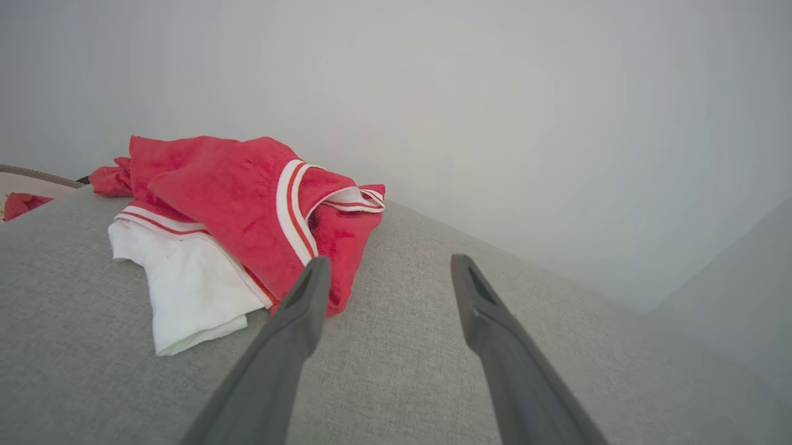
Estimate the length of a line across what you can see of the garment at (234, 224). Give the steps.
True size ≈ 24.0 cm
Opposite edges: (114, 254), (384, 189)
Size in the image = √((384 − 114)² + (254 − 189)²) = 278 px
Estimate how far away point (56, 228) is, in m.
0.23
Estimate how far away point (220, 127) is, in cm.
56.6
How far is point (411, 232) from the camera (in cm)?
37.9
